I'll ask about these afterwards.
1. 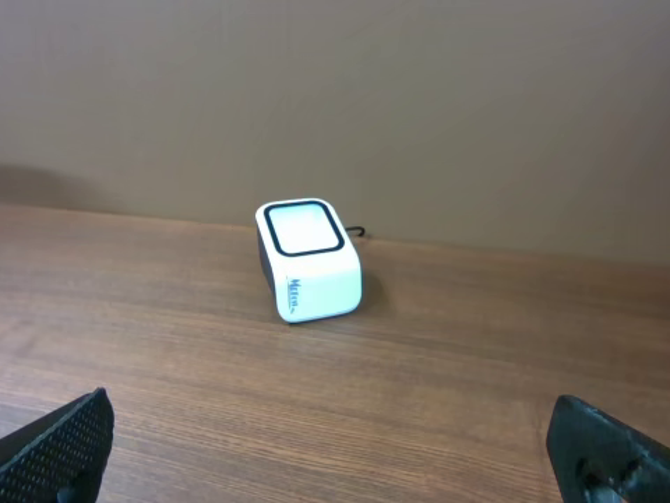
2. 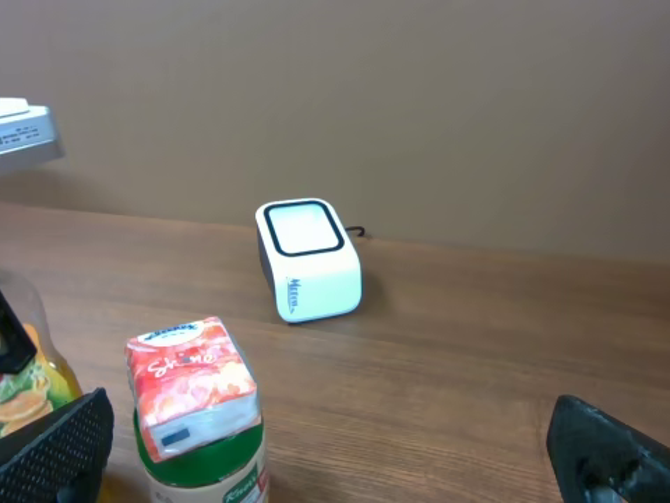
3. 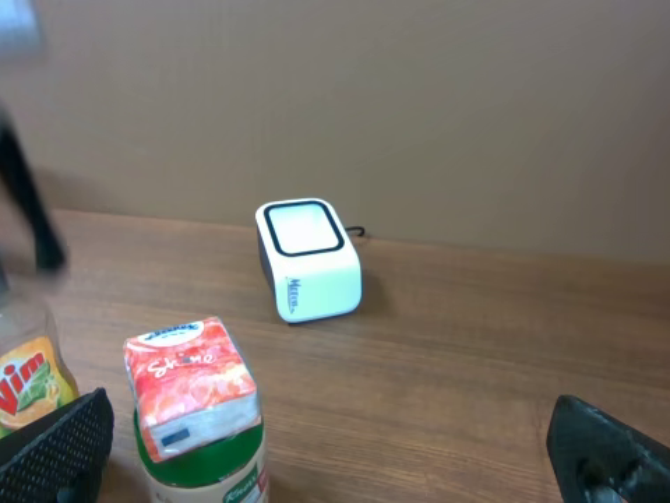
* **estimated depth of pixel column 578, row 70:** 0.498 m.
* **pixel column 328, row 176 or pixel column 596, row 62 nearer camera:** Pixel column 596, row 62.
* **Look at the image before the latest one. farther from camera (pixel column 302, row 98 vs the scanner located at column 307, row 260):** Pixel column 302, row 98.
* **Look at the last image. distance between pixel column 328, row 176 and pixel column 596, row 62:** 0.336 m.
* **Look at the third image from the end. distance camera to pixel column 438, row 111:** 0.549 m.
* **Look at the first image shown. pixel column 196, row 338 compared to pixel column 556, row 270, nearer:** Pixel column 196, row 338.
